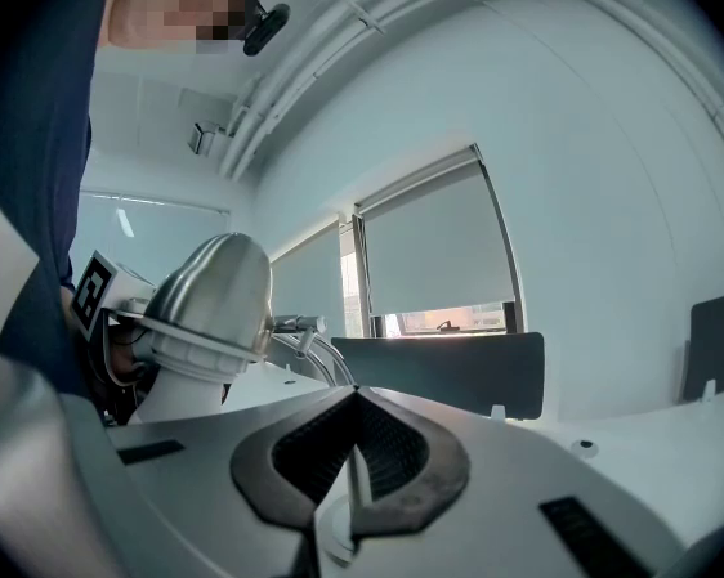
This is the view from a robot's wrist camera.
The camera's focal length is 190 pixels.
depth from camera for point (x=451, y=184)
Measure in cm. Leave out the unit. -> 80
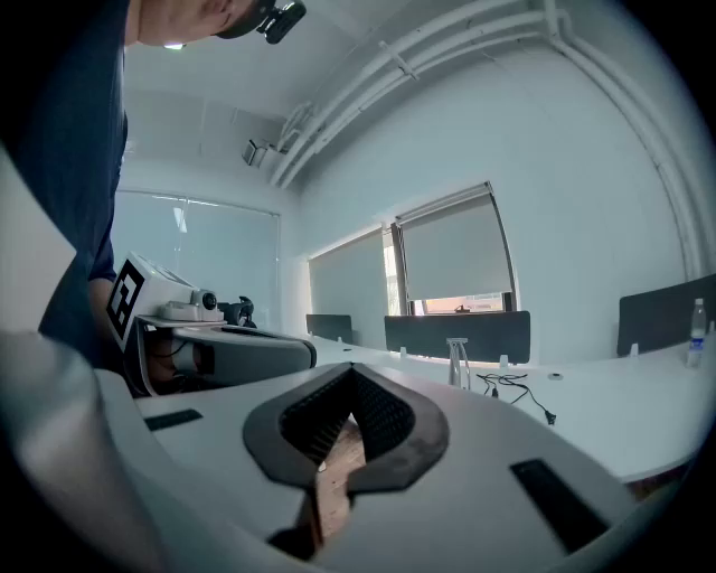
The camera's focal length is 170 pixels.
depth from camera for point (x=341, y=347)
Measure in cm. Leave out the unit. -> 132
